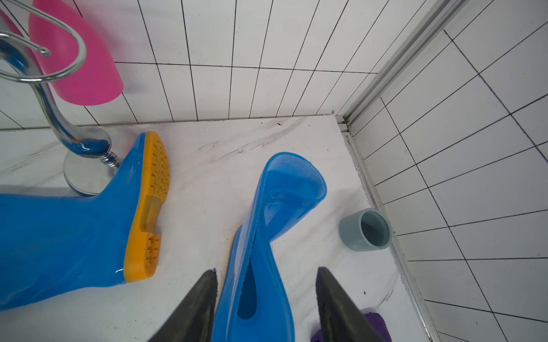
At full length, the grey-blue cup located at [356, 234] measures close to 10 cm.
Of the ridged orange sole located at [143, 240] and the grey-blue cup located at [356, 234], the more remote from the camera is the grey-blue cup.
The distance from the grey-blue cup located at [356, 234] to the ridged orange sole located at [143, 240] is 38 cm.
